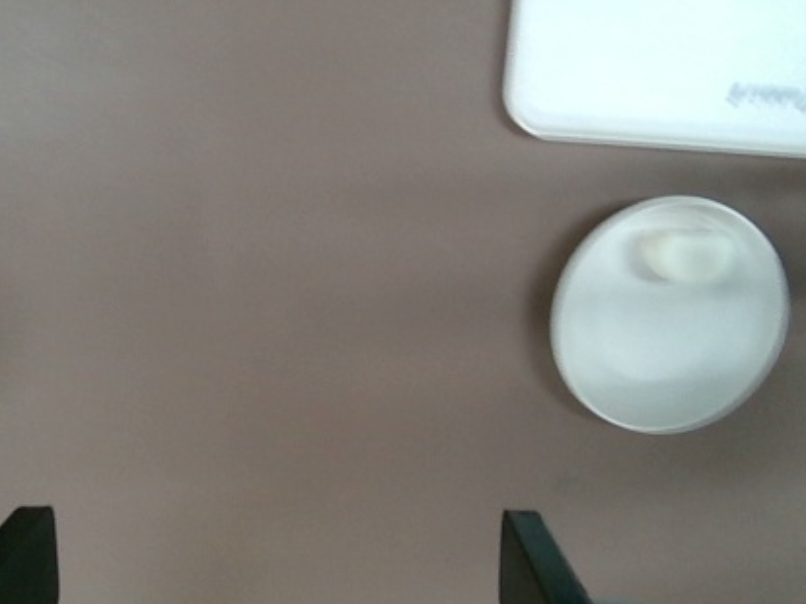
Let me check the distance from the plate seen at (670, 349) to the bun seen at (680, 254). -> 8.4 centimeters
What's the depth to the plate? -> 64.3 centimeters
will need to grip the plate, how wide is it -> 20.1 centimeters
